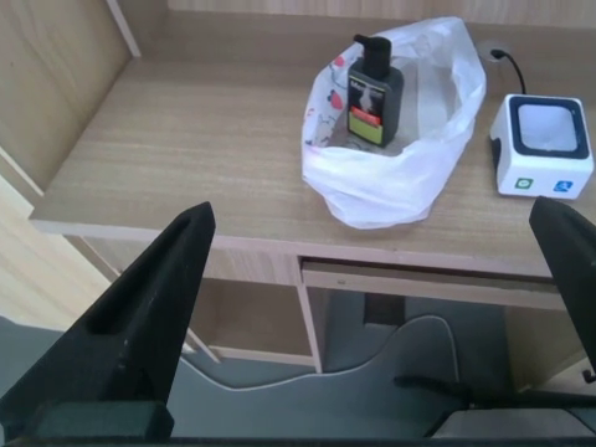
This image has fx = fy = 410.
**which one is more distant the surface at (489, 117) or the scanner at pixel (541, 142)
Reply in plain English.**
The surface at (489, 117) is further away.

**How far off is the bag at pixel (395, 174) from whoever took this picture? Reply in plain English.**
About 40 cm from the camera.

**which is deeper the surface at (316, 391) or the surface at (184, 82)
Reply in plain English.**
the surface at (316, 391)

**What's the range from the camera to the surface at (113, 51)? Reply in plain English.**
It's 65 cm away.

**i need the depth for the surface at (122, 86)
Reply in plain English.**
It's 64 cm away.

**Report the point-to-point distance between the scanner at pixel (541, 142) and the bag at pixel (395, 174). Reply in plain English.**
roughly 19 cm

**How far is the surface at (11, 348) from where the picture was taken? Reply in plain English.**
About 123 cm.

